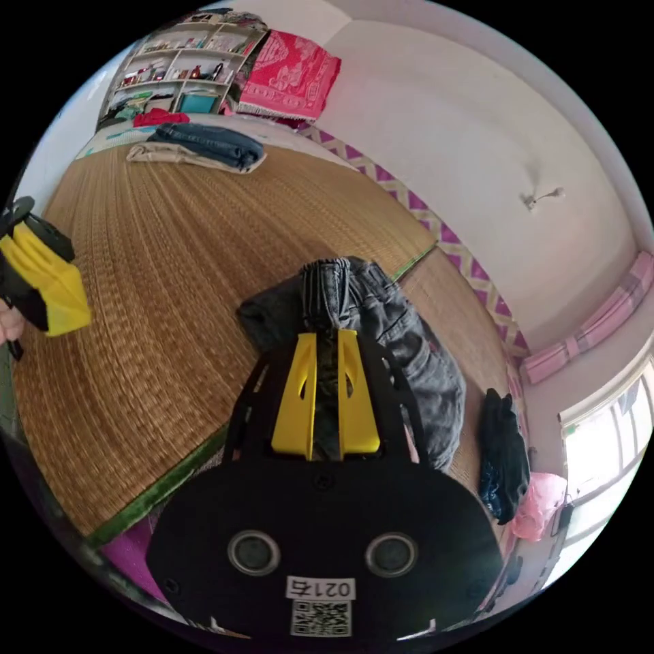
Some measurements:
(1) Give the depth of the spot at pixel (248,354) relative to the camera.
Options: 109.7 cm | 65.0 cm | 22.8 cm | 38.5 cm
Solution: 22.8 cm
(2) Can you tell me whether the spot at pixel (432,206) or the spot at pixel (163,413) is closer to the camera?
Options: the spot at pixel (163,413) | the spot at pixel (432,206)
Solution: the spot at pixel (163,413)
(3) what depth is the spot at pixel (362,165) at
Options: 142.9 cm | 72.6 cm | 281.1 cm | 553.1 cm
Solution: 142.9 cm
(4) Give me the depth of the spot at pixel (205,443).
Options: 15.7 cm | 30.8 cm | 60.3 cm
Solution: 15.7 cm
